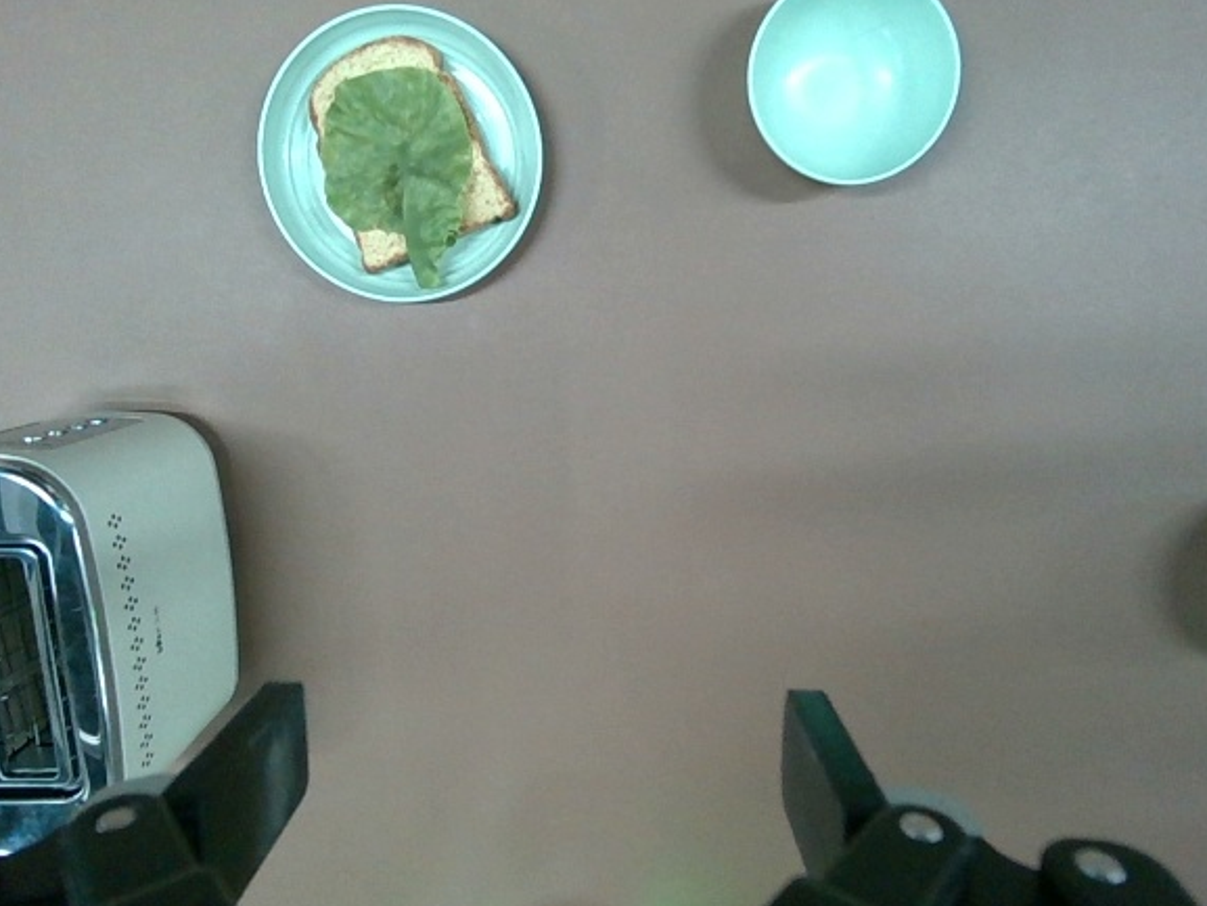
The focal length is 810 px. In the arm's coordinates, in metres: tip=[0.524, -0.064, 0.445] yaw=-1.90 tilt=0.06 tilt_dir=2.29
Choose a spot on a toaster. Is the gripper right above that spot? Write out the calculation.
Toaster: at (76, 559)
Where the gripper would land: (602, 425)
Gap right in the image ≈ -0.294 m
Gap up in the image ≈ -0.049 m
Image right, in the arm's axes = (cos(yaw), sin(yaw)) = (cos(-1.90), sin(-1.90)) = (-0.323, -0.946)
Image up, in the arm's axes = (-sin(yaw), cos(yaw)) = (0.946, -0.323)
Move = gap right · image right + gap up · image up = -0.294 · (-0.323, -0.946) + (-0.049) · (0.946, -0.323) = (0.049, 0.294) m
Target = tip + move = (0.524, -0.064) + (0.049, 0.294) = (0.573, 0.230) m
Distance to move = √(0.049² + 0.294²) = 0.298 m
Lined up (within 0.02 m)? 0.298 ≥ 0.02, so no
